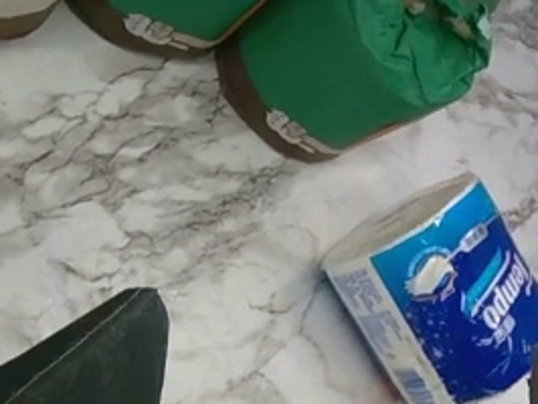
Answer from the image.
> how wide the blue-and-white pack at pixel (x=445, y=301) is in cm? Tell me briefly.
Approximately 10.3 centimetres.
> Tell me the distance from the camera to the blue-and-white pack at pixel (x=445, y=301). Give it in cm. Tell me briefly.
About 44.0 centimetres.
